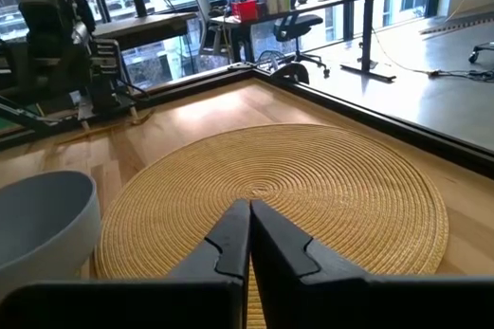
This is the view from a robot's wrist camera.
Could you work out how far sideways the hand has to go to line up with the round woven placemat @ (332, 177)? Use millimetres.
To be in line with the round woven placemat @ (332, 177), the fingertips should slide 118 millimetres right.
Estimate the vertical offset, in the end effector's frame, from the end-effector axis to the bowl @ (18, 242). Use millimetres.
The TCP, moving up or down in the gripper frame to center on the bowl @ (18, 242), needs to go 129 millimetres down.
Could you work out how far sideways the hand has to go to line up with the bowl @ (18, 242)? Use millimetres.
To be in line with the bowl @ (18, 242), the fingertips should slide 215 millimetres left.
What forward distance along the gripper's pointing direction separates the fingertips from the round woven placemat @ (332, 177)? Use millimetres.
The forward offset of the round woven placemat @ (332, 177) from the gripper's fingertips along the tool axis is 236 millimetres.
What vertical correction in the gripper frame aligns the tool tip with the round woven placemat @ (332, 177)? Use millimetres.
The gripper's vertical error to the round woven placemat @ (332, 177), expressed in its own frame, is 91 millimetres down.
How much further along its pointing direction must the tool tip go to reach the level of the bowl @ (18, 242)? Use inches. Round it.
The fingertips would draw even with the bowl @ (18, 242) after a forward move of 6 inches.
